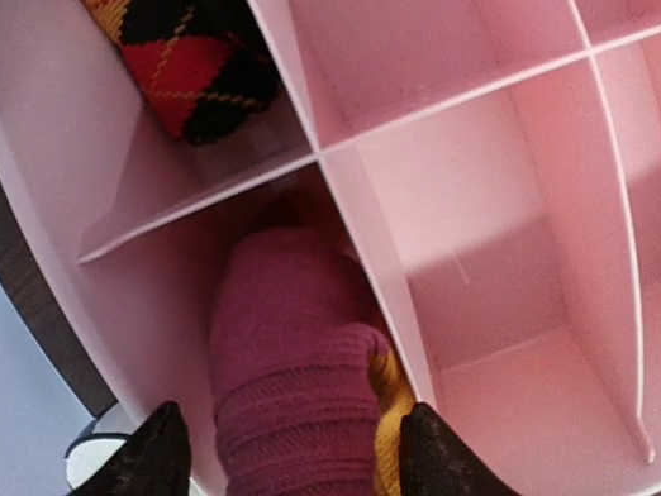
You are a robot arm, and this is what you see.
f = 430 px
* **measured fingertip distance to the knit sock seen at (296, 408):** 2.3 cm
